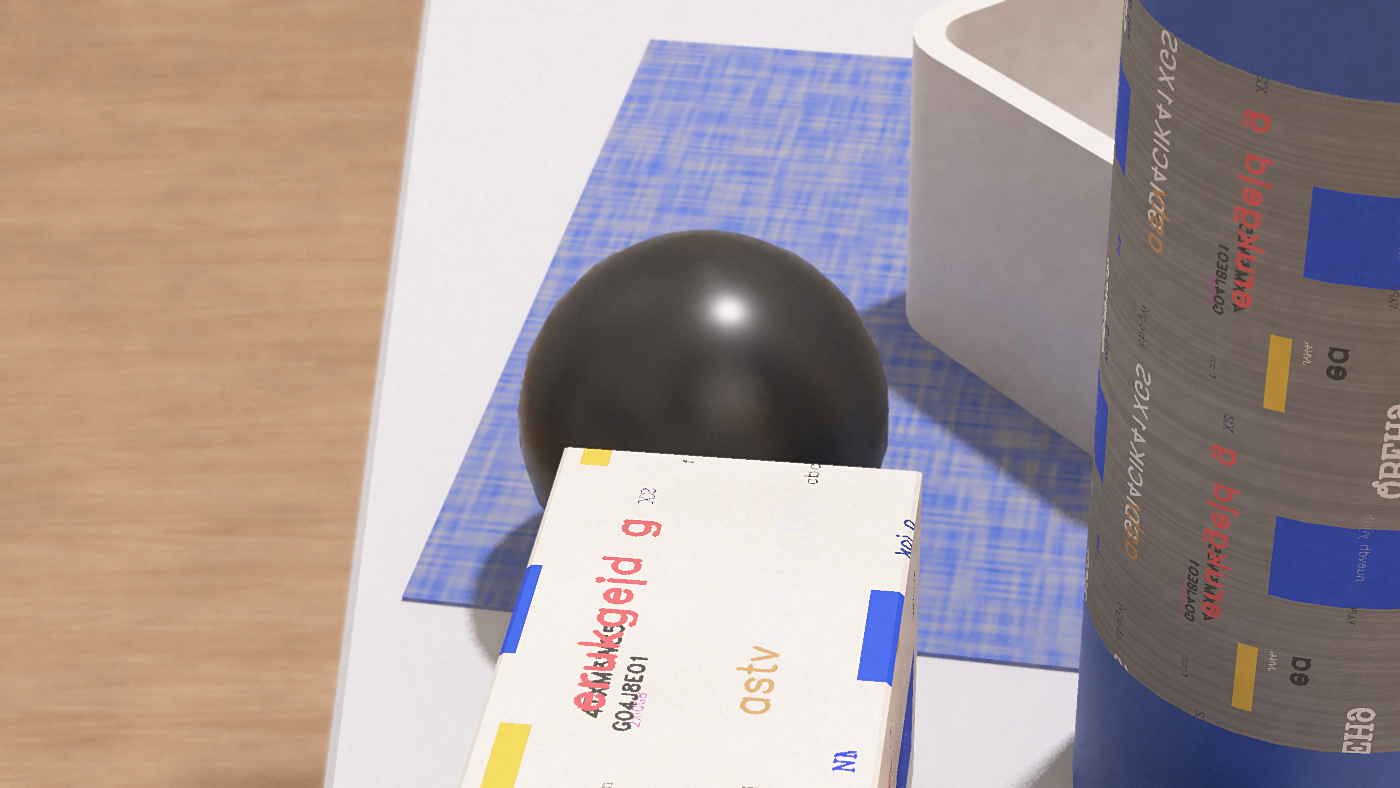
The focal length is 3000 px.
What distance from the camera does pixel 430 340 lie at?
626 millimetres

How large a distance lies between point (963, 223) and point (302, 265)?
53.21 inches

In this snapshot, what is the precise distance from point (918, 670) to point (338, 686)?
0.103 metres

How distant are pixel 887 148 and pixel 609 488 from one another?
23.5 cm

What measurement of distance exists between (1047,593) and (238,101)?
161.2 centimetres

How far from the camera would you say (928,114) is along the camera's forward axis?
0.593 meters

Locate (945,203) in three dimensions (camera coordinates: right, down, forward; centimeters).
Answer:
(4.9, -3.8, 59.9)

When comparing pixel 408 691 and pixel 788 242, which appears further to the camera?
pixel 788 242

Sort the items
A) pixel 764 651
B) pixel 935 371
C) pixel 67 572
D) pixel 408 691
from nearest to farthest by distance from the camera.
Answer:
pixel 764 651 < pixel 408 691 < pixel 935 371 < pixel 67 572

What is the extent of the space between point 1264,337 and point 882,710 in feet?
0.246

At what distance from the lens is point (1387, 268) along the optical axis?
404 mm

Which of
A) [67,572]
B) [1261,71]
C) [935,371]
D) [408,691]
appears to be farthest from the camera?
[67,572]

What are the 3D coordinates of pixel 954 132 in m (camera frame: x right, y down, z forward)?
(0.050, -0.051, 0.588)

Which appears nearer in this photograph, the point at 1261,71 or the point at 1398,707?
the point at 1261,71

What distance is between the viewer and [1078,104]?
632 mm

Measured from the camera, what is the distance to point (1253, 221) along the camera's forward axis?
1.340ft

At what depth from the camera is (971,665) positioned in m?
0.534

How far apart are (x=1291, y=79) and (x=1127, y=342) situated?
2.36 inches

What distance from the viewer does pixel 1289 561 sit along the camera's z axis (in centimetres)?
43.4

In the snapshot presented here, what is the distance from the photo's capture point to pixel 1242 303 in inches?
16.38

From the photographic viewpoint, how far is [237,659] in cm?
158.1

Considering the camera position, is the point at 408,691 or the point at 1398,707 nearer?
the point at 1398,707

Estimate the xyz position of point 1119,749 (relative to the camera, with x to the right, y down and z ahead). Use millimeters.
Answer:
(67, 57, 477)
